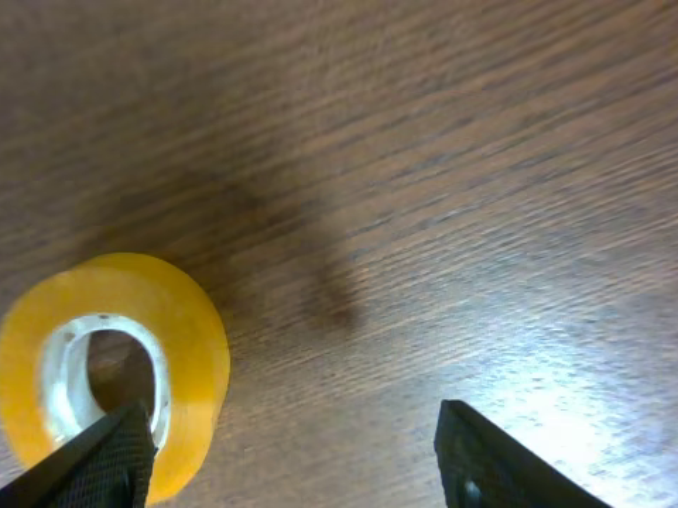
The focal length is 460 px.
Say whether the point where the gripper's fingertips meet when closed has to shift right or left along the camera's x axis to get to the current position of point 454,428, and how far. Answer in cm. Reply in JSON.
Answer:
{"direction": "right", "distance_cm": 3.0}

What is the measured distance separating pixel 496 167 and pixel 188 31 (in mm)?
81

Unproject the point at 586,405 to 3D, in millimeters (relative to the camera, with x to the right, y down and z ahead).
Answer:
(68, 42, 132)

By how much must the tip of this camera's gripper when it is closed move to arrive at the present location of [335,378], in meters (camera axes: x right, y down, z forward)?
(0.008, -0.001, 0.029)

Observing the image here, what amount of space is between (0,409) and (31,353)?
0.052 ft

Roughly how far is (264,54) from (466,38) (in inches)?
1.90

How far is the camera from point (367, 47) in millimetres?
109

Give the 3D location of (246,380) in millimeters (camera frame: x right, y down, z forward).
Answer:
(-25, 34, 121)

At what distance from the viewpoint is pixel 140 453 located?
85mm

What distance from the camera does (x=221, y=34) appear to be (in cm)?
10.5

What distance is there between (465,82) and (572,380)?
0.08 meters

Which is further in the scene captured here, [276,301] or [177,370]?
[276,301]

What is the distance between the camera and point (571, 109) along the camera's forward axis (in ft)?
0.39

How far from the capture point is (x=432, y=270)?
120 millimetres

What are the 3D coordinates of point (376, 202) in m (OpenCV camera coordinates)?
(0.009, -0.013, 0.116)

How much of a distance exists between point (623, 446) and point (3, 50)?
0.630 feet

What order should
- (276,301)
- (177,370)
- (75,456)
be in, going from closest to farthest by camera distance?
(75,456)
(177,370)
(276,301)

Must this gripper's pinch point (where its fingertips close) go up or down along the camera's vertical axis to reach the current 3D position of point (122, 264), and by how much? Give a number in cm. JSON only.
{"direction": "up", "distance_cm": 3.2}

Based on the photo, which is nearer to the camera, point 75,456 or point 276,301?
point 75,456

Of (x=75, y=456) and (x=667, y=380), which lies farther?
(x=667, y=380)

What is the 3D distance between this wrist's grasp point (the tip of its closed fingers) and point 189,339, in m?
0.03

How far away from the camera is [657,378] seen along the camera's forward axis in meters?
0.13

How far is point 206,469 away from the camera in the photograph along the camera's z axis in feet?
0.41

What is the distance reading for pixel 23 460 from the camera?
0.10 m

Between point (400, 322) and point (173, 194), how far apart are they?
0.219ft

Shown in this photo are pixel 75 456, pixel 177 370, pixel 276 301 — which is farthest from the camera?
pixel 276 301

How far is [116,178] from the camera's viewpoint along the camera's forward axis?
0.352ft
